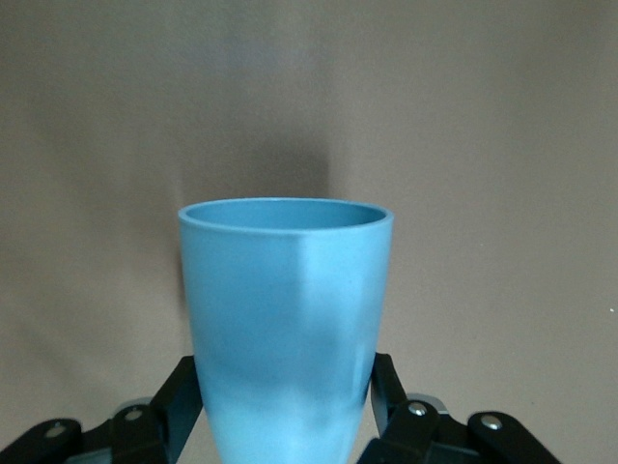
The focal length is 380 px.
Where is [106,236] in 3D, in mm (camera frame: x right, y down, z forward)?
(-102, 1, 185)

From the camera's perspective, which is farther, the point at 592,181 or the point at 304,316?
the point at 592,181

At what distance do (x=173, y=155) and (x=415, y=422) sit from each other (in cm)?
15.7

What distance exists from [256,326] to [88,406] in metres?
0.144

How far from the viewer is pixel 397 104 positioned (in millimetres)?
201

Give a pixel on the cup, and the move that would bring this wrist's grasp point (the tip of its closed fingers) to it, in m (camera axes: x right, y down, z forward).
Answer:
(287, 291), offset (0.004, -0.043, -0.055)

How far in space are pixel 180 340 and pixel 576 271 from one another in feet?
0.796

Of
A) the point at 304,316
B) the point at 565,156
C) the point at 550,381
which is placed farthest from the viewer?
the point at 550,381

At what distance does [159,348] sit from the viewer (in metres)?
0.197

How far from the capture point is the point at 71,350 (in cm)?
18.9

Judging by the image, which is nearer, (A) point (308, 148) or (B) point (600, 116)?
(A) point (308, 148)

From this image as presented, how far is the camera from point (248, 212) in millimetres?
163

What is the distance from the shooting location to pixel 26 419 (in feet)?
0.622

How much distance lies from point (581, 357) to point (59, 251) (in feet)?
1.040

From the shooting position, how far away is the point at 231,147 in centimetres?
18.9

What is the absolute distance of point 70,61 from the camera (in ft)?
0.563

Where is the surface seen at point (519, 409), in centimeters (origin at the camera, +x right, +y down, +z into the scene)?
(13.6, 11.5, 24.1)

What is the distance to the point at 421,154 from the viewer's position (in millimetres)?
206
